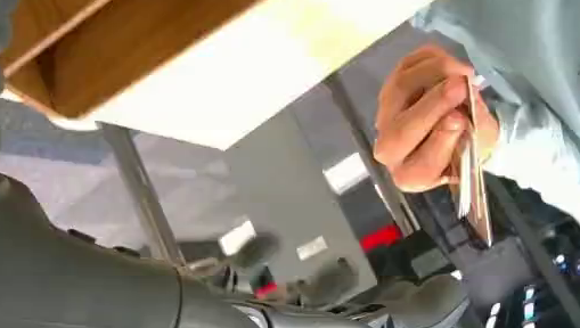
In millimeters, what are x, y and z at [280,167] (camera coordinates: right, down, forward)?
(-19, 10, 1165)

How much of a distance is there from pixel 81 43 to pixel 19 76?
1.17 inches

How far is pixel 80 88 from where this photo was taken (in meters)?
0.231

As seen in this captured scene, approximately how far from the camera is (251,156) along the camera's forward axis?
1198 mm

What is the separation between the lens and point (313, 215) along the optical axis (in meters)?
1.096

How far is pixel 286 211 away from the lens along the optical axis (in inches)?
44.10

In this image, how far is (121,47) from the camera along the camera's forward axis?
22.7 centimetres

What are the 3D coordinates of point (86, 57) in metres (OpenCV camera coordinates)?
(-0.092, -0.048, 0.233)

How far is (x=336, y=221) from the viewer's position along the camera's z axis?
3.531 ft

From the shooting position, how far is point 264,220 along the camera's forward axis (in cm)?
112.8

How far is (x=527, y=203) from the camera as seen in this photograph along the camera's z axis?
10.157ft

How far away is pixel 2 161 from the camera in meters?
1.781

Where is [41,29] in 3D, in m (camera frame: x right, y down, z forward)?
(-0.100, -0.055, 0.209)

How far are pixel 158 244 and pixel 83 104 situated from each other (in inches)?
50.28
